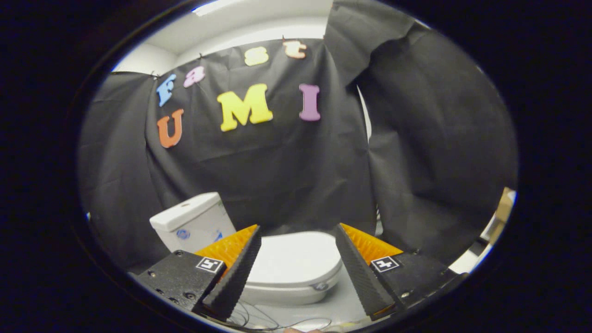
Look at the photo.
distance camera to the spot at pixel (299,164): 41.5 in.
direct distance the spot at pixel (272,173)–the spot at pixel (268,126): 14.5 in.
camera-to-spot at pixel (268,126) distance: 38.8 in.
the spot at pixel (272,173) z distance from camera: 40.7 in.
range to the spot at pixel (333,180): 41.3 in.
